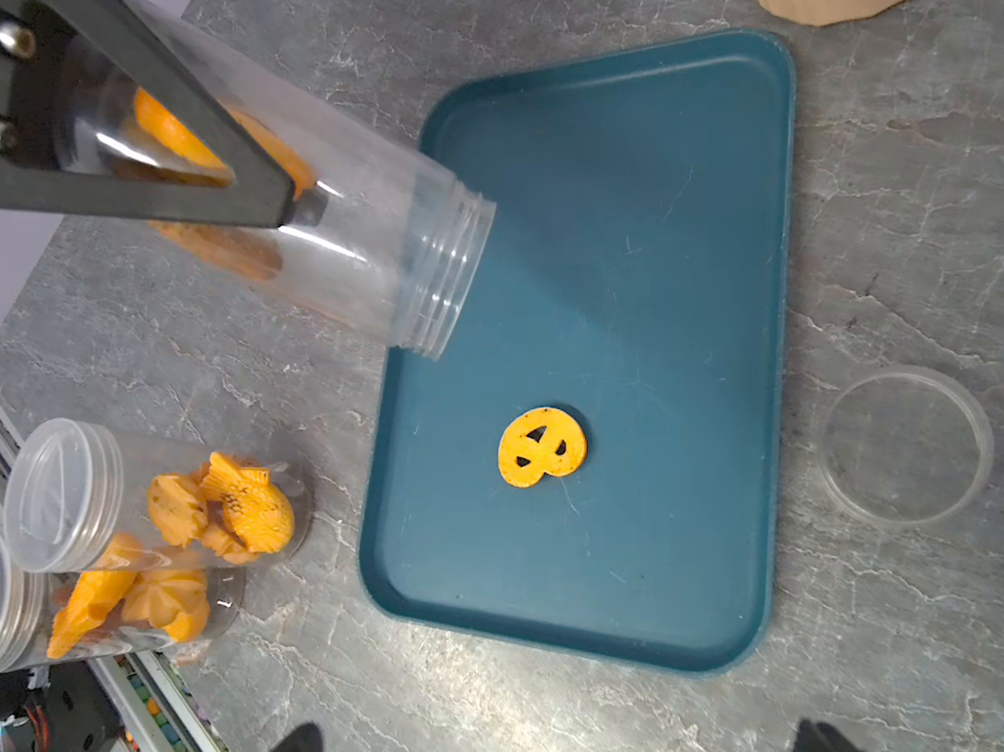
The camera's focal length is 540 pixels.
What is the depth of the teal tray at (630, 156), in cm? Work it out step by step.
Actual size ≈ 30.9 cm
Edges: (562, 649), (590, 60)
Size in the image = √((590 − 562)² + (649 − 60)²) = 590 px
Depth = focal length × actual size ÷ size in the image = 540 × 30.9 ÷ 590 = 28.3 cm
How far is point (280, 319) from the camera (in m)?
0.378
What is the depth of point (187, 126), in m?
0.140
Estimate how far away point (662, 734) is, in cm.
25.2
